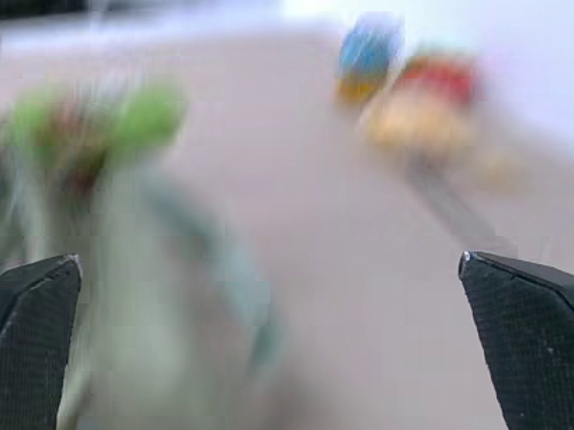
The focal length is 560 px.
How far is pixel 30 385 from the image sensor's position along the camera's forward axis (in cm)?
7.3

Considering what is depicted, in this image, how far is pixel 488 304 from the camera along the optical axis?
0.321 feet

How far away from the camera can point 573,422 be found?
76 mm

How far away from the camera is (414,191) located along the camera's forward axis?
538mm

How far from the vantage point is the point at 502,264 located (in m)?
0.09

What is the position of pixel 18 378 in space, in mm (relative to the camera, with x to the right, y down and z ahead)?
(-35, 22, 69)

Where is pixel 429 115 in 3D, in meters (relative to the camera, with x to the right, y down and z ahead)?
(0.142, -0.100, 0.579)

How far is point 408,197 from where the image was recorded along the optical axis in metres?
0.53

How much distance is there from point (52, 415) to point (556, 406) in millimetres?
73

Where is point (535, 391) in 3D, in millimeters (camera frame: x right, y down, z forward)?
(35, 25, 85)

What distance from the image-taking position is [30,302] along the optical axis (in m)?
0.07

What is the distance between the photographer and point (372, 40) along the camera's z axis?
0.66 metres

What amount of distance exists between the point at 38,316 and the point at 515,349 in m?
0.07

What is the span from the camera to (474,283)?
10.3 centimetres
